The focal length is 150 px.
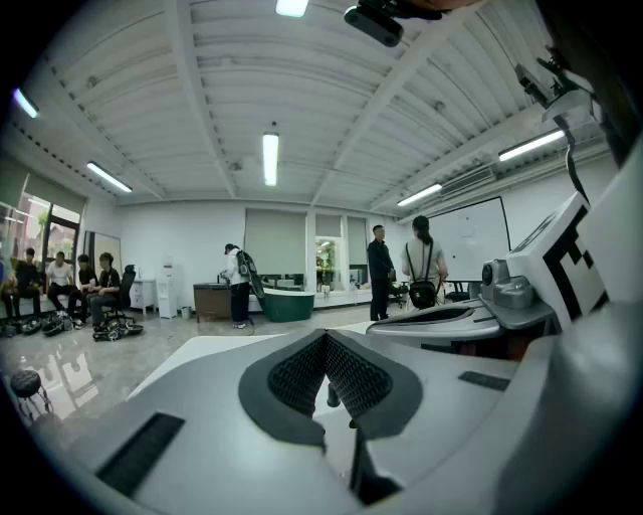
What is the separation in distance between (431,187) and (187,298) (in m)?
5.88

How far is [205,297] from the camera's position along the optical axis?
247.1 centimetres

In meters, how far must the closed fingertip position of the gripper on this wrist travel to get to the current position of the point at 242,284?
2.76

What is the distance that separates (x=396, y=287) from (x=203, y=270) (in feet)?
16.08

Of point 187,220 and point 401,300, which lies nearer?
point 187,220

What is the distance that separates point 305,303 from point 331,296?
1.03 m

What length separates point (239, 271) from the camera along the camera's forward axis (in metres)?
2.38

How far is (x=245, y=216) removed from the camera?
3.50 meters

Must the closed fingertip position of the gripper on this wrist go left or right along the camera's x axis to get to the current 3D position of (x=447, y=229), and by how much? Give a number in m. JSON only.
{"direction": "right", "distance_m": 1.594}

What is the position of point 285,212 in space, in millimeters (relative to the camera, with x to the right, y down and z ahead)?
(-1003, -1137, 3851)

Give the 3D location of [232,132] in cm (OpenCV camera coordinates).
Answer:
(-126.0, -170.9, 155.7)

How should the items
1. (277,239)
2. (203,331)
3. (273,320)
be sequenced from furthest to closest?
(277,239)
(273,320)
(203,331)

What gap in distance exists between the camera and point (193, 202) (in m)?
2.98

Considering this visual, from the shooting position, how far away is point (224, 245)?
10.629 feet

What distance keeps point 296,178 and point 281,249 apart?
1.77 m

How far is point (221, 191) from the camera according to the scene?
303.3 centimetres

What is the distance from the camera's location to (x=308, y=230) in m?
3.94

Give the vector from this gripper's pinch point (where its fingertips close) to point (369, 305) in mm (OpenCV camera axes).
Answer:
(1291, 1367, 4004)

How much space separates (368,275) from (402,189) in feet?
8.49

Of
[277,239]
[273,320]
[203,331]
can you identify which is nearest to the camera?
[203,331]

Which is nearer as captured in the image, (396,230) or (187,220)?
(187,220)

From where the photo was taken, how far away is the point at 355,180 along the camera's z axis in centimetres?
307.0

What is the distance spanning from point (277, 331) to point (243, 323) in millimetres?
688

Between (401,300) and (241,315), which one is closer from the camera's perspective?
(241,315)

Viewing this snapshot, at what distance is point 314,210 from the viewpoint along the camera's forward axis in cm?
402.1

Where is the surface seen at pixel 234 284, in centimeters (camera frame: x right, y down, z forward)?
(-153.4, 49.1, 236.3)

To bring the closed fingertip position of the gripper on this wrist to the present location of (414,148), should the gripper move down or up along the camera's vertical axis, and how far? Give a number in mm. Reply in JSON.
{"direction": "up", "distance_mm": 1817}
